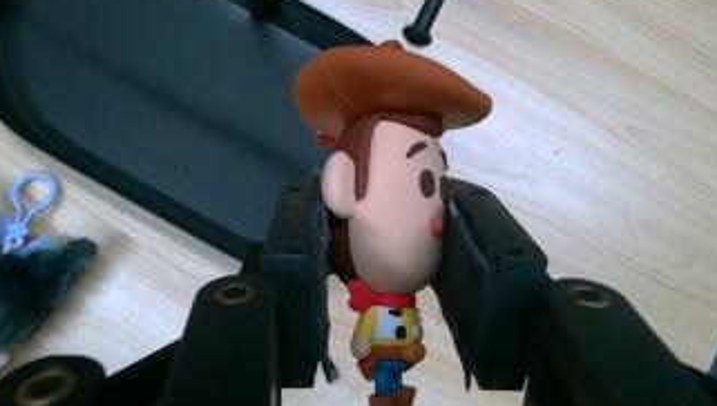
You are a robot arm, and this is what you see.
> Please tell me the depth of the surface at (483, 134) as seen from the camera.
12.8 inches
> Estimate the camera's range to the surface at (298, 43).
12.5 inches
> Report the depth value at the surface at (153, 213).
11.7 inches
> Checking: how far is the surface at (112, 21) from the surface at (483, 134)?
10.0 inches
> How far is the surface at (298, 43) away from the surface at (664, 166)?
10.2 inches
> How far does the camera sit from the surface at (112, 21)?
12.1 inches
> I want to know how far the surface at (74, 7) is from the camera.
12.1 inches
